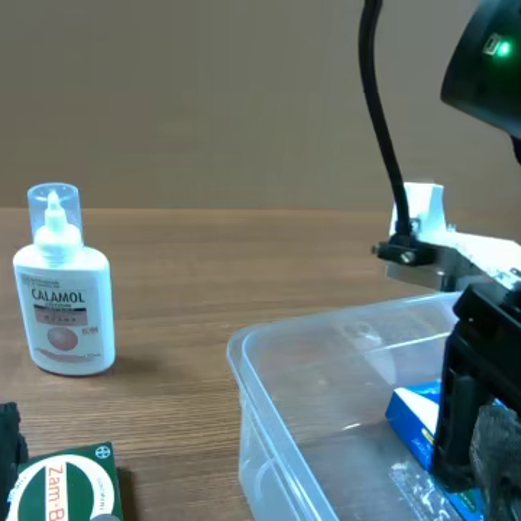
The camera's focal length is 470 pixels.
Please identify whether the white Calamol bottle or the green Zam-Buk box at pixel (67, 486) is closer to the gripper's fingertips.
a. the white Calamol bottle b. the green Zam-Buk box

b

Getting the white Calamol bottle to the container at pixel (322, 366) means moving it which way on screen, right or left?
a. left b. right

b

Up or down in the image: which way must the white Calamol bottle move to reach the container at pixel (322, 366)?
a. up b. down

b

